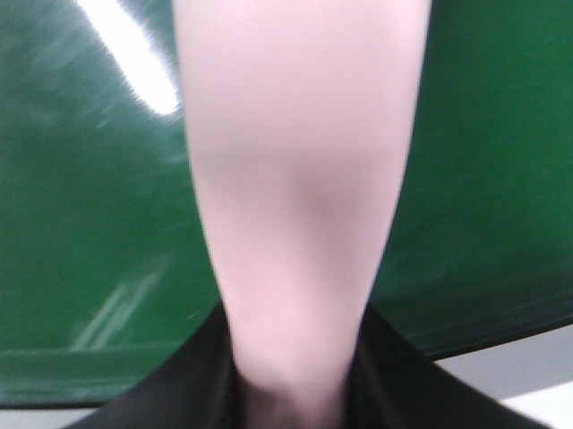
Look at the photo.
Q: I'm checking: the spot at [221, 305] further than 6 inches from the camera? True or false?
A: False.
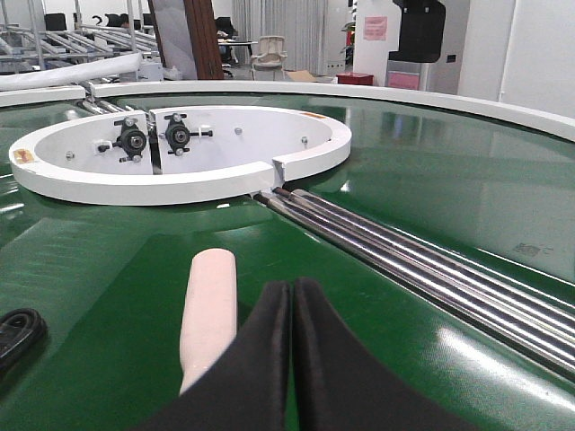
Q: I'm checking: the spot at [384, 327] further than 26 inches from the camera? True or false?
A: False.
